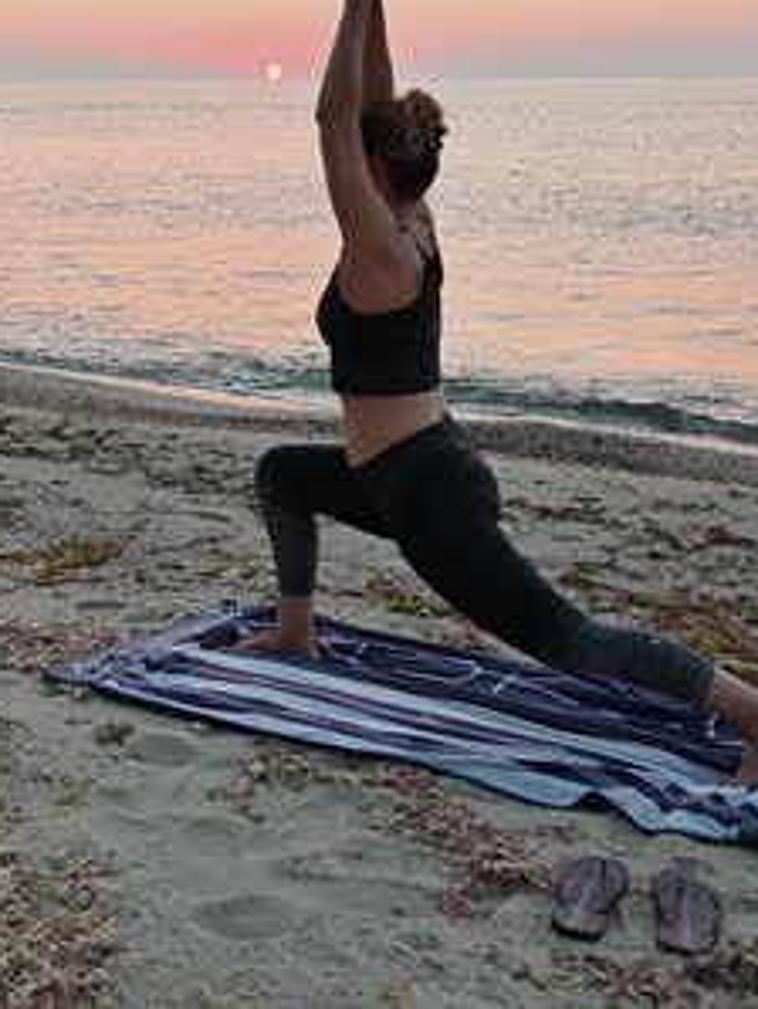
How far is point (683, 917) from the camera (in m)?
3.654
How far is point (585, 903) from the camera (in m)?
3.736
